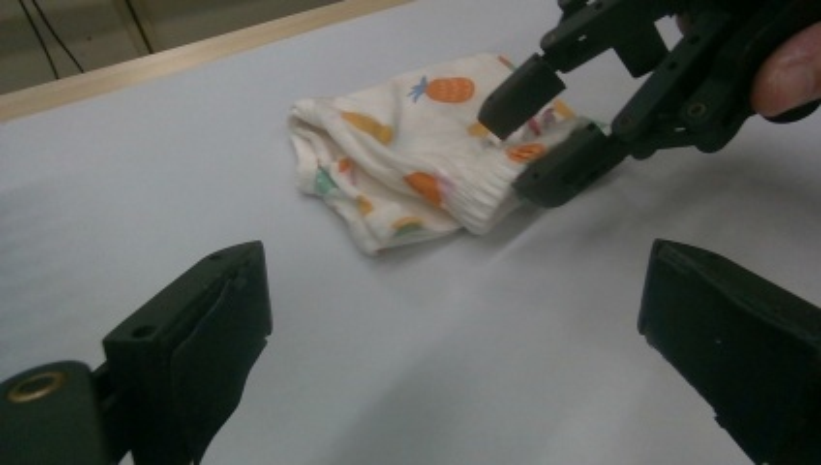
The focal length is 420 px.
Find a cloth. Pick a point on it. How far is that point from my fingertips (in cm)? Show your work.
Where the fingertips would meet: pixel (446, 260), depth ≈ 11.4 cm
Cloth: pixel (409, 169), depth ≈ 18.8 cm
Forward = object depth − fingertip depth = 18.8 − 11.4 = 7.4 cm
Right of the fingertips ≈ -1.0 cm
Down from the fingertips ≈ -3.6 cm
Straight-line distance = √(forward² + right² + down²) = √(7.4² + (-1.0)² + (-3.6)²) = 8.3 cm
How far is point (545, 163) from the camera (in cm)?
17.7
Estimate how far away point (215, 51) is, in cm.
38.4
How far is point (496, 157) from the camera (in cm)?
18.7
